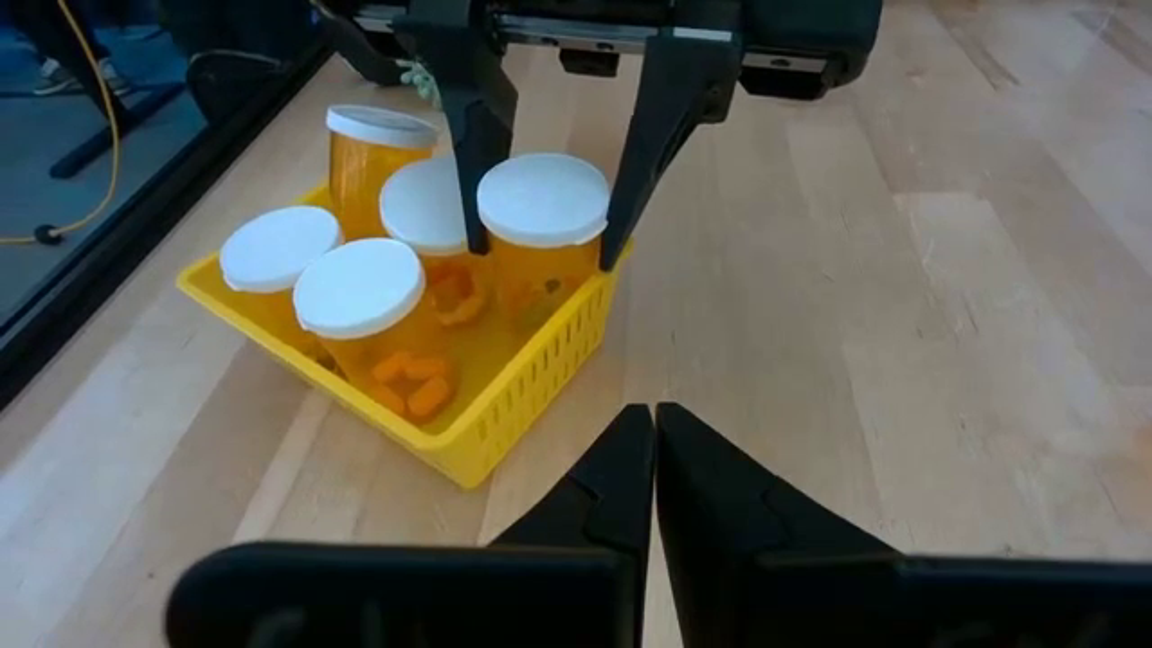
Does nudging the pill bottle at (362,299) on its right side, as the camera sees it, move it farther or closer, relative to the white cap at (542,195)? Farther
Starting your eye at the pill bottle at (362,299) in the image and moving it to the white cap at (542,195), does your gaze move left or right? Right
